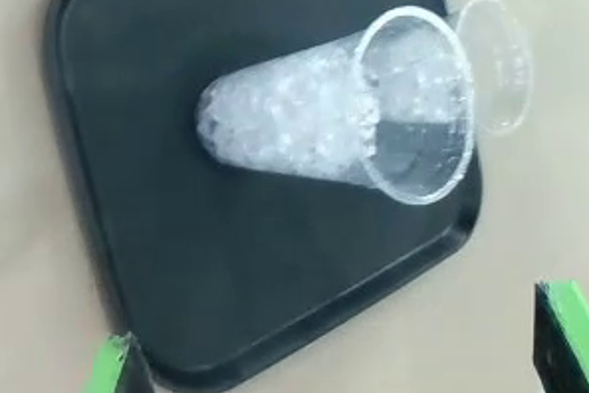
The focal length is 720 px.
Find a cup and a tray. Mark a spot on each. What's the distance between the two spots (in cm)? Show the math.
Cup: pixel (336, 88), depth ≈ 31.7 cm
Tray: pixel (229, 266), depth ≈ 42.9 cm
Gap in the image plane ≈ 12.3 cm
Depth gap = 42.9 - 31.7 = 11.2 cm
Straight-line distance = sqrt(gap in the image plane^2 + depth gap^2) = sqrt(12.3^2 + 11.2^2) = 16.6 cm
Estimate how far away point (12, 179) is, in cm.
34.6
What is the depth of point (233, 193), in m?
0.44
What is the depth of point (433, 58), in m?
0.36
